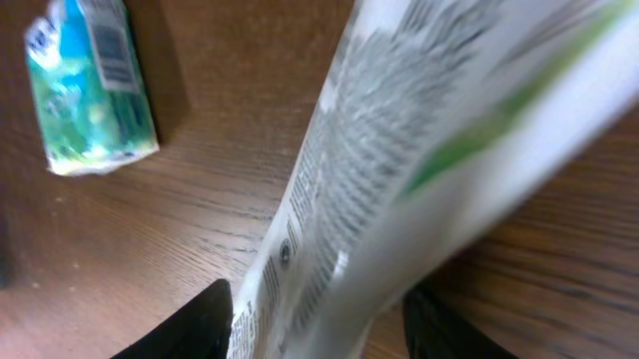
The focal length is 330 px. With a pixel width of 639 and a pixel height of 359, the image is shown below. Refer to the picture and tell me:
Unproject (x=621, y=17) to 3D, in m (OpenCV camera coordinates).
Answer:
(0.063, -0.033, 0.066)

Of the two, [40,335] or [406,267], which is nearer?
[406,267]

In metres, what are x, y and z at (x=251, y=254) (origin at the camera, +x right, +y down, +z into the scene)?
(-0.028, 0.033, 0.139)

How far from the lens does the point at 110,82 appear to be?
0.143 meters

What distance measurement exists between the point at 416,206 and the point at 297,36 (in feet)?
0.231

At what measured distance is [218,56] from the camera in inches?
5.32

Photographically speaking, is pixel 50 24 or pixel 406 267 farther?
pixel 50 24

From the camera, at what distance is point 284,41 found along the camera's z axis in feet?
0.380

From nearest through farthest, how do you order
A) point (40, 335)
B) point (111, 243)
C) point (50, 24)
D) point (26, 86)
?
point (50, 24)
point (111, 243)
point (26, 86)
point (40, 335)

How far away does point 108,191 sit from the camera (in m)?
0.204

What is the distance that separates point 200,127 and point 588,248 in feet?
0.468

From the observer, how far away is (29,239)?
302 millimetres

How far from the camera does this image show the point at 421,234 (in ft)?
0.318

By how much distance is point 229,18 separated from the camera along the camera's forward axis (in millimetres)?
129

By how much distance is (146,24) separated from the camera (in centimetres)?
16.0

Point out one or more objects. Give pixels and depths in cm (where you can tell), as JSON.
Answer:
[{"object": "white tube", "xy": [399, 150]}, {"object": "teal tissue pack", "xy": [88, 90], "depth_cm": 14.0}]

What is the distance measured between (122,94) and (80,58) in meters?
0.022

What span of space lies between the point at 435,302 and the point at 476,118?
4.7 cm
